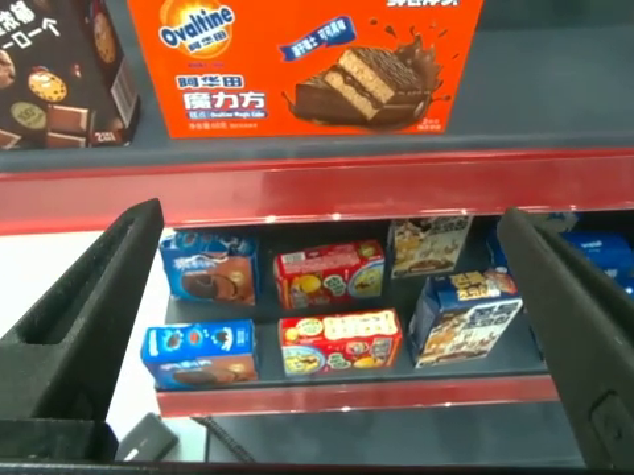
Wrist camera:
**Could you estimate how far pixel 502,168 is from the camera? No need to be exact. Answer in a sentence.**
The distance from the camera to pixel 502,168 comes out to 27 centimeters.

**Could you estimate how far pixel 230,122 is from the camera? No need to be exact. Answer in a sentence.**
The distance from the camera to pixel 230,122 comes out to 26 centimeters.

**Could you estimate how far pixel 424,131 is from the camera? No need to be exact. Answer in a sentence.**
The distance from the camera to pixel 424,131 comes out to 27 centimeters.

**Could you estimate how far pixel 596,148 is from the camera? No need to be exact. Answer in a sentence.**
The distance from the camera to pixel 596,148 comes out to 28 centimeters.

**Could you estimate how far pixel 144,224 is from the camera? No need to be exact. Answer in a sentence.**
The distance from the camera to pixel 144,224 comes out to 11 centimeters.

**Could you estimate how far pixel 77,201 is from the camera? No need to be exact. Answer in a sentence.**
The distance from the camera to pixel 77,201 comes out to 26 centimeters.

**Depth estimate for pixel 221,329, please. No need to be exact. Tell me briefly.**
In camera coordinates, pixel 221,329 has a depth of 54 centimeters.

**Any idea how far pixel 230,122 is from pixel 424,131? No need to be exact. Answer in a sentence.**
Measured point to point, pixel 230,122 and pixel 424,131 are 12 centimeters apart.

